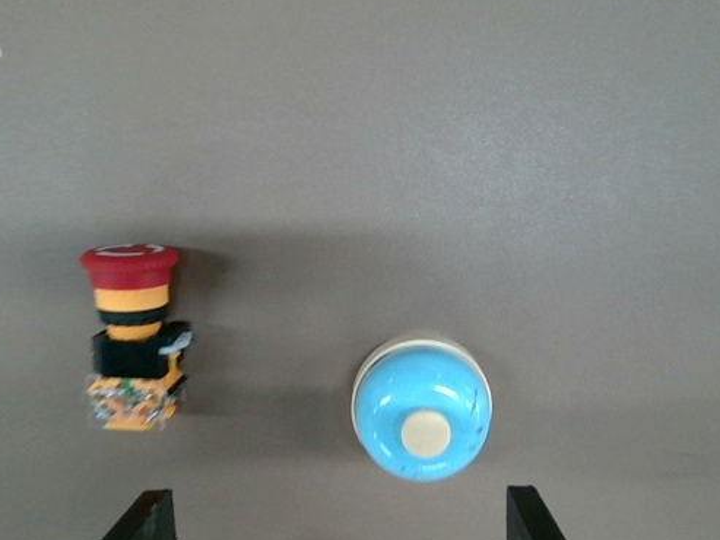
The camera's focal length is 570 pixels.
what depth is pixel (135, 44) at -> 25.3 centimetres
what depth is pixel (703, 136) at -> 24.6 centimetres
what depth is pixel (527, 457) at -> 26.6 centimetres
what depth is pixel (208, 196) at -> 25.8 centimetres
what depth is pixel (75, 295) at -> 26.6 centimetres
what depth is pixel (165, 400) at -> 24.6 centimetres
